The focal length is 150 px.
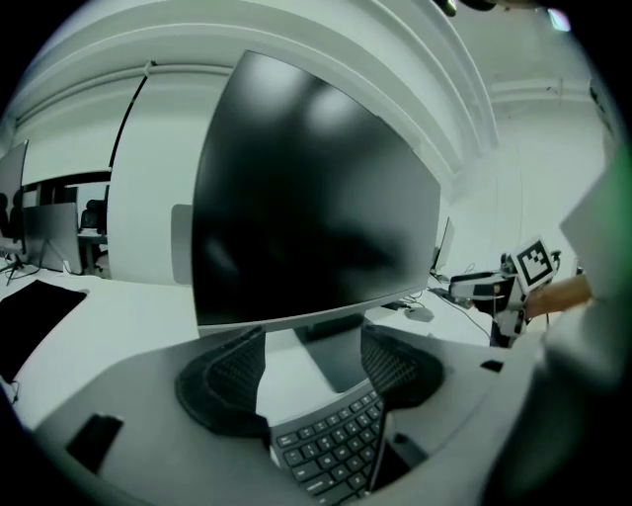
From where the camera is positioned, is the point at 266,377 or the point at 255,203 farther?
the point at 266,377

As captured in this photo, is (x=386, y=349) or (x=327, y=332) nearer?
(x=386, y=349)

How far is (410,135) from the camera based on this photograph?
33.01 inches

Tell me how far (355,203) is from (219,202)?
0.507 ft

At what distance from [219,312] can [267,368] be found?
0.16 m

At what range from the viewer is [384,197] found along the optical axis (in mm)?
215

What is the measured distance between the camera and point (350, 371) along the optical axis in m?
0.22

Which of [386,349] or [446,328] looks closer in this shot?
[386,349]

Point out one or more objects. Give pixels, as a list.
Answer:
- keys (328,444)

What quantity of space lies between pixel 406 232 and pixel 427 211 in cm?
11.9

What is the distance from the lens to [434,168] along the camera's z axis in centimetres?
104.1

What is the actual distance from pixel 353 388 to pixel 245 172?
0.32 m

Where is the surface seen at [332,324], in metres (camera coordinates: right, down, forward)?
(0.036, 0.161, 0.316)

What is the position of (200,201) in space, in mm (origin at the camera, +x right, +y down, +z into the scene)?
(-96, -44, 103)

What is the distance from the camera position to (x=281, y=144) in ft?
0.41

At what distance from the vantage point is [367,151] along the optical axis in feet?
0.60

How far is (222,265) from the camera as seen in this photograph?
12.3 centimetres

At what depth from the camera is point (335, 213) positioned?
6.85 inches
